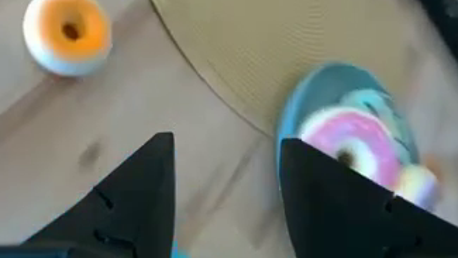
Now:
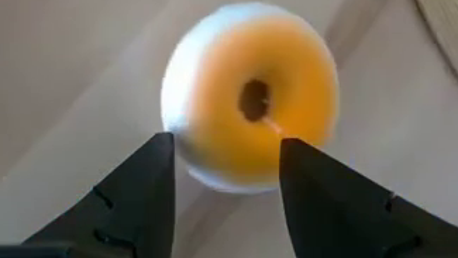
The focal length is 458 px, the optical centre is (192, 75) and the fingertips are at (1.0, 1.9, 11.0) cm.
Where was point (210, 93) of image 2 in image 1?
[47, 22]
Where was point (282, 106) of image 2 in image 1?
[84, 35]
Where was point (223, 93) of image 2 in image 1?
[53, 23]
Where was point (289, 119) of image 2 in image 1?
[88, 40]
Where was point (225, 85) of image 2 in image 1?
[54, 20]
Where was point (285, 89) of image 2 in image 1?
[82, 29]
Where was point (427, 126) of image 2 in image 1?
[175, 88]
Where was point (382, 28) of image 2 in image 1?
[142, 34]
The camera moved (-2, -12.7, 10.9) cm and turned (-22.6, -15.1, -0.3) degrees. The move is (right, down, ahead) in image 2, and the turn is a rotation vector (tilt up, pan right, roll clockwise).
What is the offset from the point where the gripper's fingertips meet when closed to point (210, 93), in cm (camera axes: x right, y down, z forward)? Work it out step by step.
Same point in image 1: (47, 22)
Lens distortion: small
With the camera's turn undone = (47, 22) rotated by (22.6, 15.1, 0.3) degrees = (164, -174)
Disparity in y = -174 - 93 = -267 px
Pixels from centre = -174 - 75 = -249 px
Depth = (focal length * move down - pixels from centre * move ahead) / disparity = (458 * (-12.7) - (-249) * 10.9) / (-267) = (-5816.6 - (-2714.1)) / (-267) = -3102.5 / (-267) = 11.6 cm
Right of the camera = (x - centre x) * depth / focal length = (210 - 192) * 11.6 / 458 = 0.5 cm
Down from the camera = (y - centre y) * depth / focal length = (93 - 75) * 11.6 / 458 = 0.5 cm
Offset = (right, down, depth) - fingertips = (0.5, 0.5, 11.6) - (1.0, 1.9, 11.0) = (-0.5, -1.4, 0.6) cm
Between the fingers? maybe
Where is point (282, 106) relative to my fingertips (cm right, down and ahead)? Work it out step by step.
Same point in image 1: (84, 35)
Lens distortion: small
With the camera's turn undone = (84, 35) rotated by (22.6, 15.1, 0.3) degrees = (204, -162)
Disparity in y = -162 - 106 = -268 px
Pixels from centre = -162 - 75 = -237 px
Depth = (focal length * move down - pixels from centre * move ahead) / disparity = (458 * (-12.7) - (-237) * 10.9) / (-268) = (-5816.6 - (-2583.3)) / (-268) = -3233.3 / (-268) = 12.1 cm
Right of the camera = (x - centre x) * depth / focal length = (282 - 192) * 12.1 / 458 = 2.4 cm
Down from the camera = (y - centre y) * depth / focal length = (106 - 75) * 12.1 / 458 = 0.8 cm
Offset = (right, down, depth) - fingertips = (2.4, 0.8, 12.1) - (1.0, 1.9, 11.0) = (1.4, -1.1, 1.1) cm
Between the fingers? maybe
